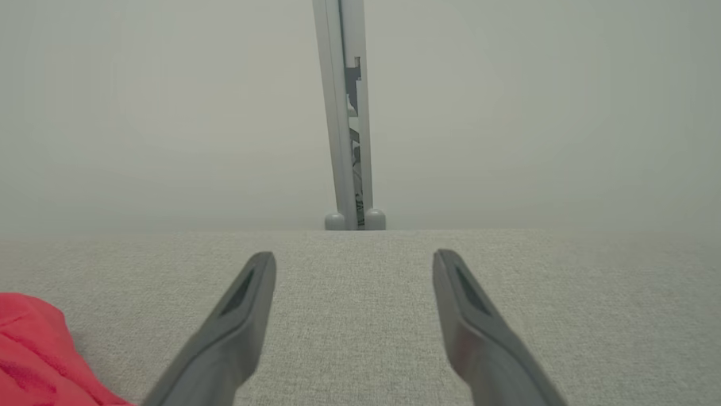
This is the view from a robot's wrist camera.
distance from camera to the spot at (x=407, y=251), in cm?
Close to 37.3 centimeters.
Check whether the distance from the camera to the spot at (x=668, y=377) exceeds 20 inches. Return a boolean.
false
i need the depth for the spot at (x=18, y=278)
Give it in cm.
36.0 centimeters or so.
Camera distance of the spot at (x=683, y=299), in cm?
The spot at (x=683, y=299) sits about 29.0 centimeters away.
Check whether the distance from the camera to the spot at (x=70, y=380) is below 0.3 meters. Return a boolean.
true
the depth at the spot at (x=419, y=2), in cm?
Its depth is about 57.6 centimeters.
